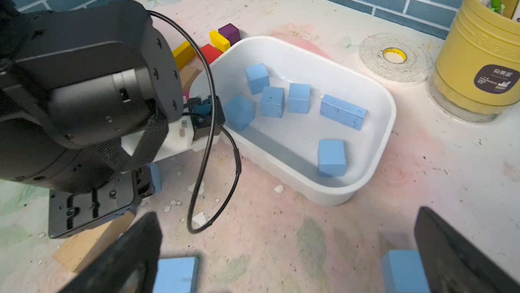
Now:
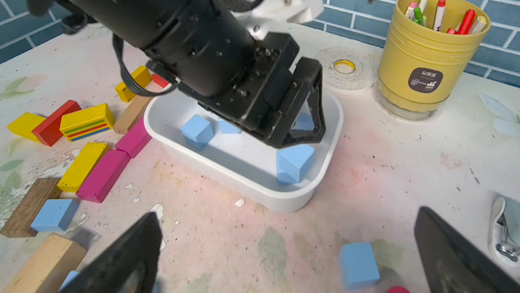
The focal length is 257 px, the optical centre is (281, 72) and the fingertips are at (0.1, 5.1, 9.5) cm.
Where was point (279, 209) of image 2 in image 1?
[319, 201]
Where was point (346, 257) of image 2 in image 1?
[393, 263]
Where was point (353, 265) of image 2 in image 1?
[400, 274]
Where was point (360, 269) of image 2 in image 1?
[408, 279]
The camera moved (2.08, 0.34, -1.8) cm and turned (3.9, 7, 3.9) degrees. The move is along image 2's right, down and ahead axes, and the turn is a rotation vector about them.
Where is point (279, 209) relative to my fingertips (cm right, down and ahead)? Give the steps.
Same point in image 1: (319, 201)
Lens distortion: small
With the camera's turn undone = (319, 201) rotated by (-3.9, -7, -3.9) degrees = (298, 220)
Shift in x = 298 - 279 = 19 px
Pixels from centre = 298 - 281 = 17 px
Depth = (focal length · move right - pixels from centre · move ahead) / shift = (257 · 2.08 - 17 · (-1.8)) / 19 = (534.56 - (-30.6)) / 19 = 565.16 / 19 = 29.7 cm
Right of the camera ≈ -0.3 cm
Down from the camera ≈ 14.7 cm
From the fingertips = (right, down, depth) - fingertips = (-0.3, 14.7, 29.7) - (0.1, 5.1, 9.5) = (-0.4, 9.6, 20.2) cm
Between the fingers? no
